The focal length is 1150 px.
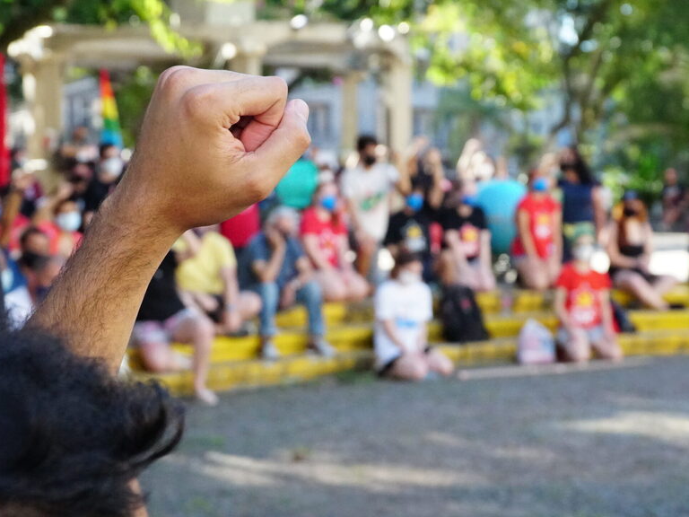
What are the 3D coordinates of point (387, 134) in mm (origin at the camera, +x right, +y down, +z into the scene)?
(507, -1480, 13731)

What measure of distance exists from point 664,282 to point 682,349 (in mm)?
899

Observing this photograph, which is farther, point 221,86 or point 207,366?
point 207,366

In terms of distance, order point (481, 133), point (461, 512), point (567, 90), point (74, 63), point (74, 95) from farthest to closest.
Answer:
point (481, 133) → point (74, 95) → point (567, 90) → point (74, 63) → point (461, 512)

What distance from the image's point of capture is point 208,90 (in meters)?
1.20

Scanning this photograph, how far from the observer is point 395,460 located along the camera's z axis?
661 centimetres

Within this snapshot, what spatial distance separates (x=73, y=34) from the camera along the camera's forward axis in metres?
12.0

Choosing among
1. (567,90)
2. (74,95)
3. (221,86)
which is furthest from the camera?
(74,95)

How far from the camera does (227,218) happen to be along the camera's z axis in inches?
52.8

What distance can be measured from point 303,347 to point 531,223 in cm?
289

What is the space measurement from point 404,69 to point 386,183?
2.65 m

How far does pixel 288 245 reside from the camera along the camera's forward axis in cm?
1006

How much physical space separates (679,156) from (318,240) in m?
33.1

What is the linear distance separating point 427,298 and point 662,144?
33980mm

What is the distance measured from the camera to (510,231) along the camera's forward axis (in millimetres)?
12285

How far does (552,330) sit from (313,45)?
15.2ft

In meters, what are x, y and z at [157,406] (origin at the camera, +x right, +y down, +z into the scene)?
(-0.17, 0.13, 1.03)

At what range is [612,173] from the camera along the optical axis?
4276 cm

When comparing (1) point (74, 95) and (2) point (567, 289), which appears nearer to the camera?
(2) point (567, 289)

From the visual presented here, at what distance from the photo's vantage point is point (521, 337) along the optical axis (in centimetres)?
1076

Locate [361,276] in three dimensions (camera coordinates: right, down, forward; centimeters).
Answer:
(17, 18, 1151)

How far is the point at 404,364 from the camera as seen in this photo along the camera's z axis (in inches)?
382

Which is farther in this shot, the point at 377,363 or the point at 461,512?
the point at 377,363
